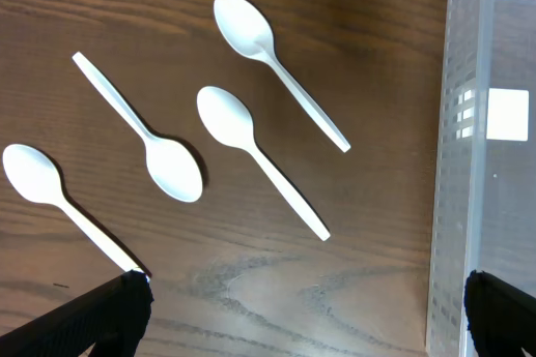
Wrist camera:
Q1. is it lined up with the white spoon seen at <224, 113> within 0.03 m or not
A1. no

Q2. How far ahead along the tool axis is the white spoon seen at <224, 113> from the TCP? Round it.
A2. 21 cm

